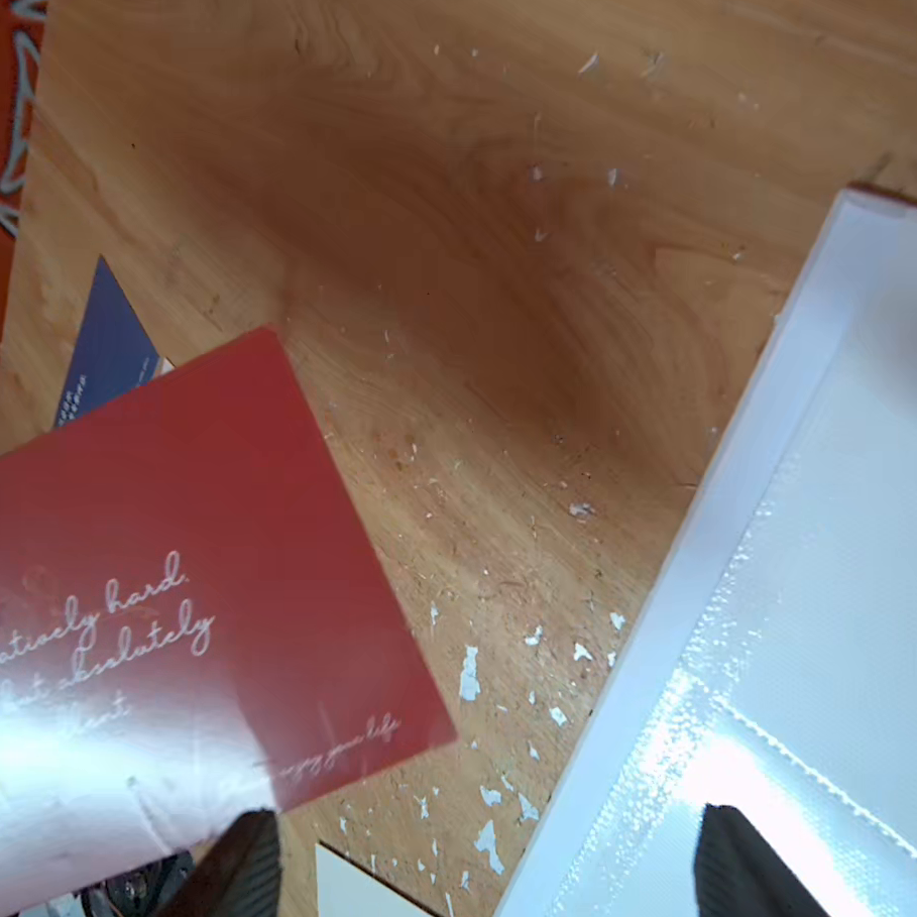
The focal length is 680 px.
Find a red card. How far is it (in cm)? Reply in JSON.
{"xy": [157, 666], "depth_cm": 15.0}
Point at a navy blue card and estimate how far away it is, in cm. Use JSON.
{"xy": [117, 359], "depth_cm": 40.6}
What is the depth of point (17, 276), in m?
0.507
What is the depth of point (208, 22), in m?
0.328
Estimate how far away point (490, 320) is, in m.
0.229
